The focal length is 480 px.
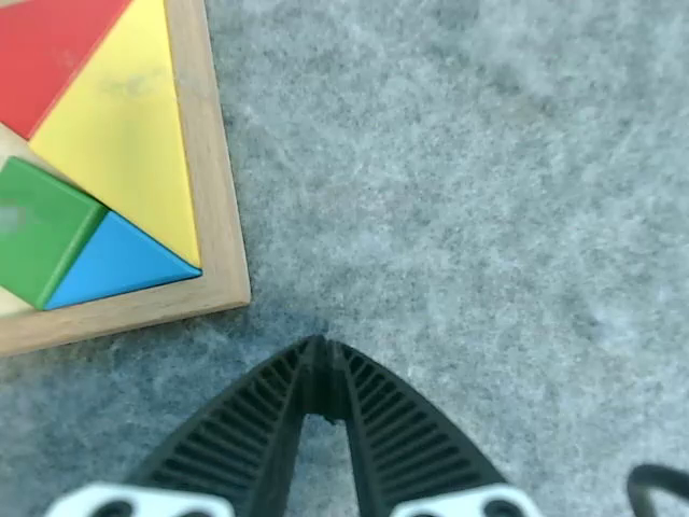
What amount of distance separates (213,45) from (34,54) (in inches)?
2.17

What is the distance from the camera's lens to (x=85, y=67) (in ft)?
0.480

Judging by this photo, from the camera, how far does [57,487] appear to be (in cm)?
14.0

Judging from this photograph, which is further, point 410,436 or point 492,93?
point 492,93

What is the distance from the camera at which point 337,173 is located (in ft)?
0.463

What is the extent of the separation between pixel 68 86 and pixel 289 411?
12.0 centimetres

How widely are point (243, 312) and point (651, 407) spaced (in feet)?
0.359

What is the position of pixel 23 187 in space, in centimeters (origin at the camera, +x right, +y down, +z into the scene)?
(-9.8, -2.1, 14.3)

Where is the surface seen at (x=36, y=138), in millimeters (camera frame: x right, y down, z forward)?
(-96, -36, 145)

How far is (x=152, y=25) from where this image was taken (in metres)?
0.146

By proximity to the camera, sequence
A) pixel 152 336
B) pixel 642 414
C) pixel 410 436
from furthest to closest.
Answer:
1. pixel 152 336
2. pixel 642 414
3. pixel 410 436

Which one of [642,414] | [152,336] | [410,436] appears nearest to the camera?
[410,436]

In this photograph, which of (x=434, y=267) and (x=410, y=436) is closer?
(x=410, y=436)

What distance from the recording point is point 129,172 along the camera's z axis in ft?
0.457

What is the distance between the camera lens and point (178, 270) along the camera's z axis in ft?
0.439

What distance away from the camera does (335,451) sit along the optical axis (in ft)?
0.428

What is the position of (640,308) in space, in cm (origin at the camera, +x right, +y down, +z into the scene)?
(7.2, 1.3, 12.5)

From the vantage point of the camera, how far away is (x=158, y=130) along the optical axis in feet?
0.460

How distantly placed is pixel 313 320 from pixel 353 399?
4.0cm

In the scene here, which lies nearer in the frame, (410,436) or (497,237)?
(410,436)

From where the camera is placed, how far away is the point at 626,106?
0.434 ft

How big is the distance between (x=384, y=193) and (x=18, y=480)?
0.136 metres

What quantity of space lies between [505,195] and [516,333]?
0.037 m
